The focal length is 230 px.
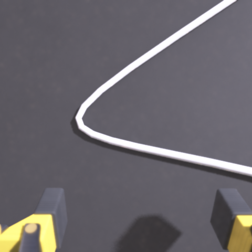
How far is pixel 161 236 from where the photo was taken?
15.5cm

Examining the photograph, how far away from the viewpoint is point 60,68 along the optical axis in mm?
206

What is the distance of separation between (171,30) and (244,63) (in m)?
0.059

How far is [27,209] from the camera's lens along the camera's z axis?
0.191 metres

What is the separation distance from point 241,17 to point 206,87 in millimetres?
56

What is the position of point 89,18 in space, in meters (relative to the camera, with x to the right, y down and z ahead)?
(-0.034, -0.098, 0.205)

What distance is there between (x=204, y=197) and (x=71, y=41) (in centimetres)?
16.9

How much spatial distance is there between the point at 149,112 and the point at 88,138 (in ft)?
0.178

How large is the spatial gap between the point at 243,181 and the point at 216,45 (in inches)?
3.76

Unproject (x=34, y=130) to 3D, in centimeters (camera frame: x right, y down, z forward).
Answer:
(-8.2, 0.4, 20.3)

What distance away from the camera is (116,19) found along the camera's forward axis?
0.196m

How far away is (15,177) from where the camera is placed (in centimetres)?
20.1

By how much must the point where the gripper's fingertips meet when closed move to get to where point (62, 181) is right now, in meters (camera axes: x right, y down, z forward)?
(-0.060, 0.002, 0.061)

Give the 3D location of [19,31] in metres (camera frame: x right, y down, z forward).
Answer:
(-0.109, -0.097, 0.230)

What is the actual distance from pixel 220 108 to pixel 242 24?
61 mm

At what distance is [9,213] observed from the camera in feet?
0.644

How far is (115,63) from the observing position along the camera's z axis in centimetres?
18.9

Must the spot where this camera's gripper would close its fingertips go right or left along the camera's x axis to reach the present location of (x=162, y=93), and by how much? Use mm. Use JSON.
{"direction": "right", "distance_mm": 20}

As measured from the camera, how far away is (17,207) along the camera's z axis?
19.5 centimetres

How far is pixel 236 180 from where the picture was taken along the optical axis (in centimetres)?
14.7
